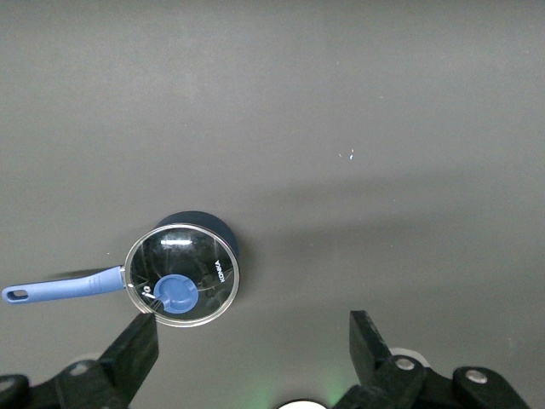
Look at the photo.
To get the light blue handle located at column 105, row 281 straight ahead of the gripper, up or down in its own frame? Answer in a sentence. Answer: For pointing at the light blue handle located at column 105, row 281, the required vertical shift in the end effector's frame is down.
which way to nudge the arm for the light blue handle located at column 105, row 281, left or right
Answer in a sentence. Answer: For alignment with the light blue handle located at column 105, row 281, the direction of travel is left.
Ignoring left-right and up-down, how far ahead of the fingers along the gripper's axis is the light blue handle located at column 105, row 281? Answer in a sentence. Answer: Counting only the direction the gripper points, the light blue handle located at column 105, row 281 is ahead of the jaw tips by 33.5 cm.
